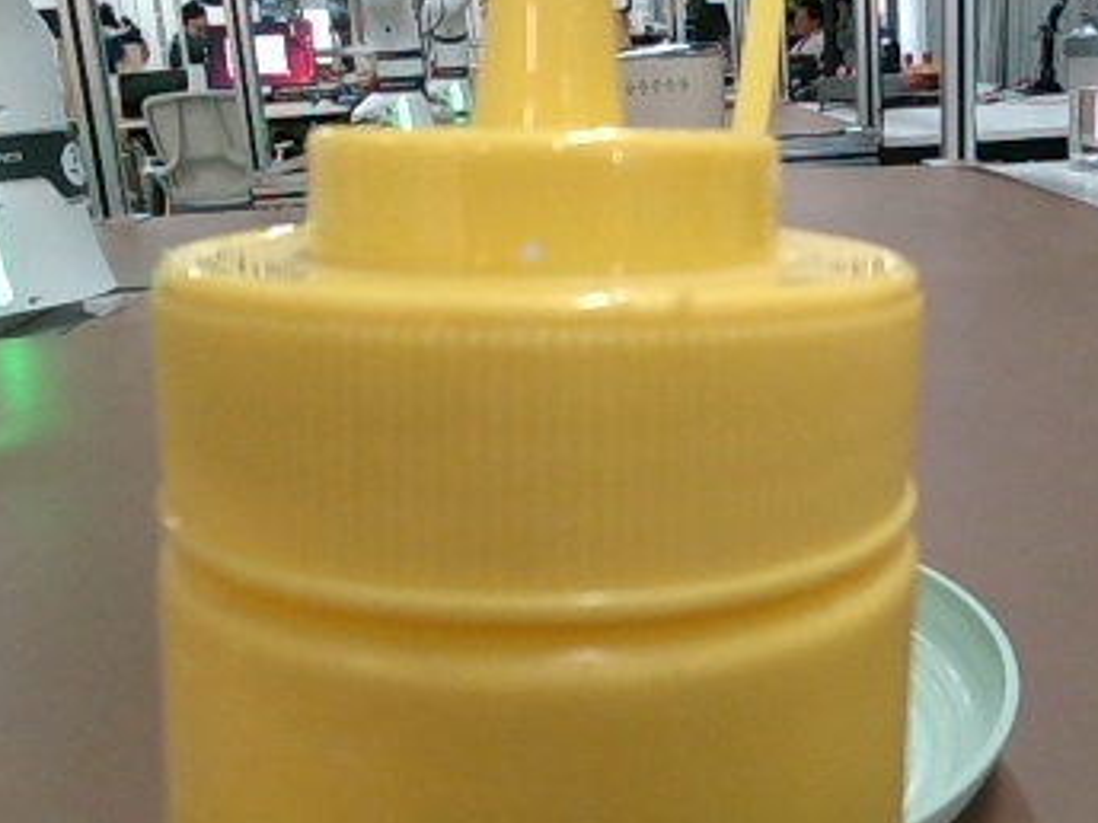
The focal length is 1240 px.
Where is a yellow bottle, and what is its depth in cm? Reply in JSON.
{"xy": [537, 435], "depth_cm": 7.7}
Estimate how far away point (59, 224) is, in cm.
100.6
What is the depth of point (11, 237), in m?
0.974
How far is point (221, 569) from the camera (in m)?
0.084
